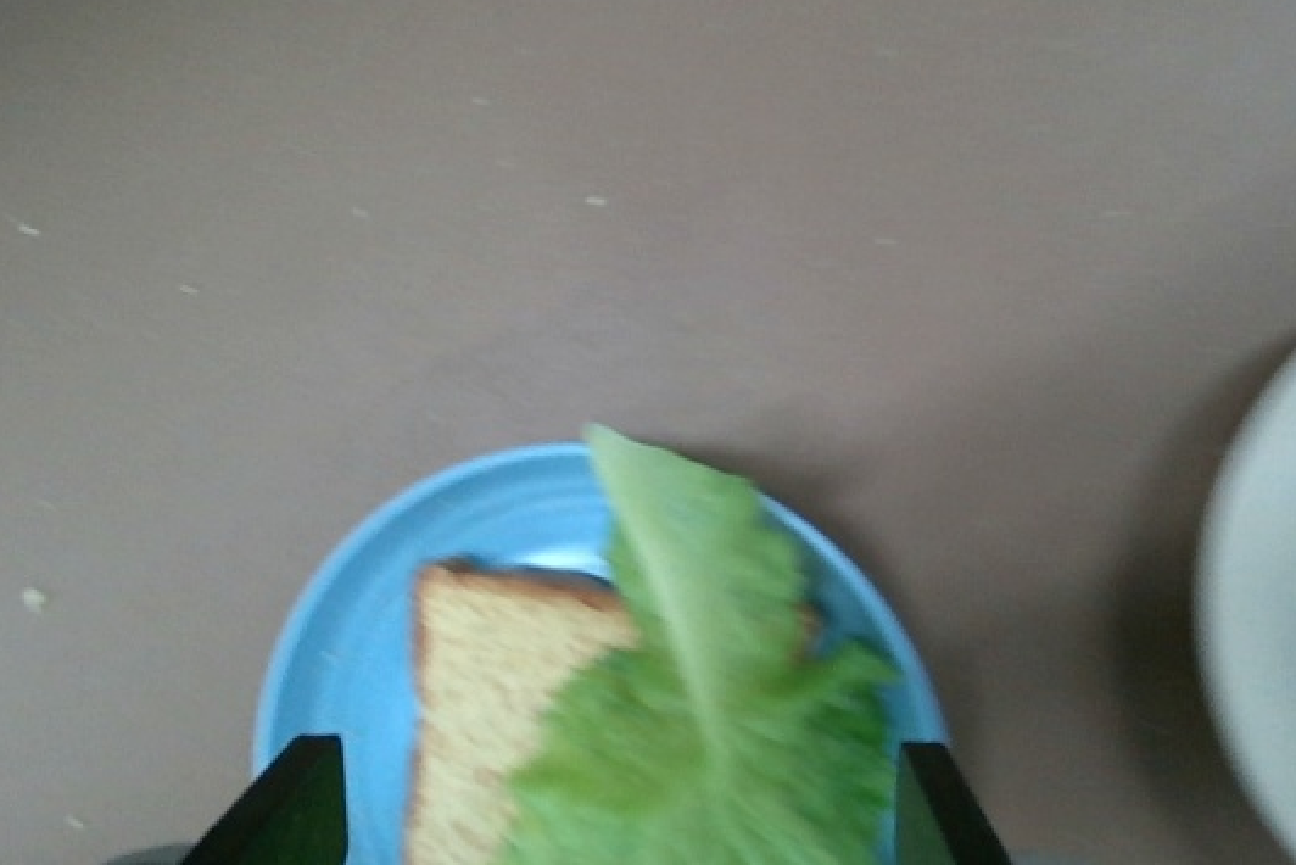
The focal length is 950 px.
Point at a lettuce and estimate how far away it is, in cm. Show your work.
Location: (705, 793)
Endpoints: (549, 713), (883, 713)
Apparent size = 883 - 549 = 334 px
Actual size ≈ 9.0 cm
Distance = focal length * actual size / apparent size = 950 * 9.0 / 334 = 25.6 cm
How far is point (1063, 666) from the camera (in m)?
0.260
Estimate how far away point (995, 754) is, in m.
0.263
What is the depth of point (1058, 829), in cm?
25.9
